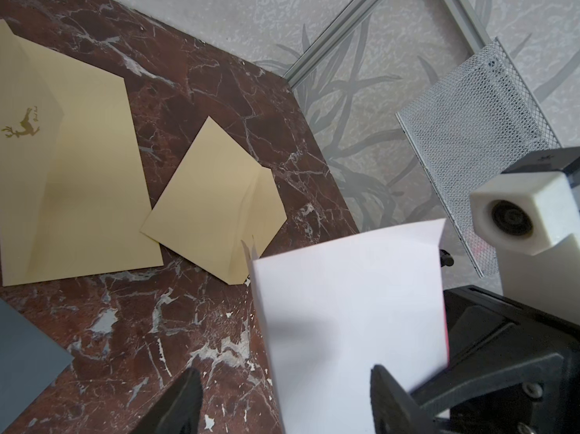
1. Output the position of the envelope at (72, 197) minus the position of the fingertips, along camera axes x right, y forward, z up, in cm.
[-18.5, 13.3, 7.6]
